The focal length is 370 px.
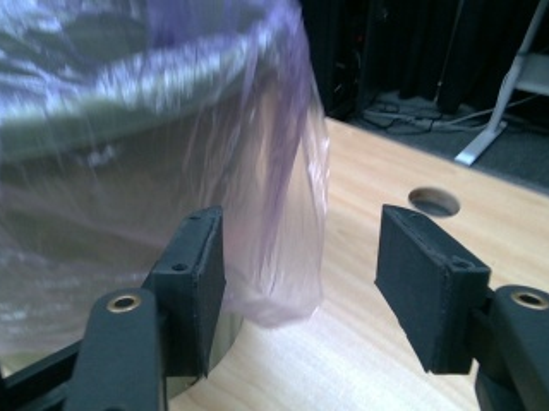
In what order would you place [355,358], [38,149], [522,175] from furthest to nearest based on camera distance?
[522,175]
[355,358]
[38,149]

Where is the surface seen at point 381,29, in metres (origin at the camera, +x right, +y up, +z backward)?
(0.444, 0.730, -1.549)

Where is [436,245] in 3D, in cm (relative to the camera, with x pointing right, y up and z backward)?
(3.4, -0.8, -7.8)

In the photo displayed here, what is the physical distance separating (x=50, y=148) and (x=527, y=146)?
2.051 meters

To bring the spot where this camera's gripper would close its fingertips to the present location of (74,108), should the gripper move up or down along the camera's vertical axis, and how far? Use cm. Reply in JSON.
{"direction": "up", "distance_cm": 3.1}

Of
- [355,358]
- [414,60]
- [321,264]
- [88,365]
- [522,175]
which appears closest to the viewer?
[88,365]

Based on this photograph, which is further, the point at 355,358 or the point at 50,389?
the point at 355,358

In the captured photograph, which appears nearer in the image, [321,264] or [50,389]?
[50,389]

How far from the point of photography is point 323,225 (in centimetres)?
34.2

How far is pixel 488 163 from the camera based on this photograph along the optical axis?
1618 millimetres

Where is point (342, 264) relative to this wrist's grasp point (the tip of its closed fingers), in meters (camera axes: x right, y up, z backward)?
(0.049, -0.043, -0.201)

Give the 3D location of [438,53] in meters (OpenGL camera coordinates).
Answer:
(0.850, 0.790, -1.942)

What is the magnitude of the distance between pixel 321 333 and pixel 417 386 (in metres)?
0.068

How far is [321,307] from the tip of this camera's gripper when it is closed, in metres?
0.185

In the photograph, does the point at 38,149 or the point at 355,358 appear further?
the point at 355,358

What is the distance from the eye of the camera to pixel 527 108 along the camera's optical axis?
179.2 centimetres

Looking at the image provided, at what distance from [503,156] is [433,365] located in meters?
1.877

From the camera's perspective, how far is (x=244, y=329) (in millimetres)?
265

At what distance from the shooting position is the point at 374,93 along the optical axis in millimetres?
1963

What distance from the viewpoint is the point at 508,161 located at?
1625mm

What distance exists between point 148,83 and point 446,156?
176.3 centimetres

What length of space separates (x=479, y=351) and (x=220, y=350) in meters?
0.203

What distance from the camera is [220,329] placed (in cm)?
23.7

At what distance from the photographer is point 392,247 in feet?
0.309

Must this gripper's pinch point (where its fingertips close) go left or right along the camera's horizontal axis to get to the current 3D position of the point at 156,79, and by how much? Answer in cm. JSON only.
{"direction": "left", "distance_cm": 4.0}

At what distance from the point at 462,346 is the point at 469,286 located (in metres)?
0.013

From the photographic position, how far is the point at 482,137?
1722 mm
